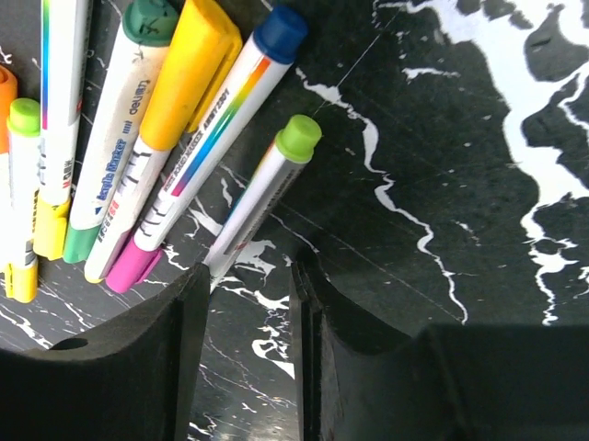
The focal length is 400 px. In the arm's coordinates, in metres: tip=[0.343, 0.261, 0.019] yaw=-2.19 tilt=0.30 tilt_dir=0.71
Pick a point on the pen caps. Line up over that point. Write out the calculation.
Pen caps: at (189, 69)
Where the gripper would land: (253, 258)
Offset right in the image ~ -0.010 m
Offset up in the image ~ 0.078 m
Image right, in the arm's axes = (cos(yaw), sin(yaw)) = (cos(-2.19), sin(-2.19)) = (-0.580, -0.814)
Image up, in the arm's axes = (-sin(yaw), cos(yaw)) = (0.814, -0.580)
Move = offset right * image right + offset up * image up = -0.010 * (-0.580, -0.814) + 0.078 * (0.814, -0.580) = (0.069, -0.037) m
New position = tip + move = (0.343, 0.261) + (0.069, -0.037) = (0.412, 0.224) m
Distance to move = sqrt(0.069**2 + (-0.037)**2) = 0.078 m
Lined up before moving (within 0.02 m)? 0.078 >= 0.02, so no
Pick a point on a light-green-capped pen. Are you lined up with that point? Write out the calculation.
Light-green-capped pen: at (254, 207)
Where the gripper would land: (253, 258)
Offset right in the image ~ 0.004 m
Offset up in the image ~ 0.037 m
Image right, in the arm's axes = (cos(yaw), sin(yaw)) = (cos(-2.19), sin(-2.19)) = (-0.580, -0.814)
Image up, in the arm's axes = (-sin(yaw), cos(yaw)) = (0.814, -0.580)
Move = offset right * image right + offset up * image up = 0.004 * (-0.580, -0.814) + 0.037 * (0.814, -0.580) = (0.028, -0.025) m
New position = tip + move = (0.343, 0.261) + (0.028, -0.025) = (0.371, 0.236) m
Distance to move = sqrt(0.028**2 + (-0.025)**2) = 0.038 m
Lined up (within 0.02 m)? 0.038 >= 0.02, so no
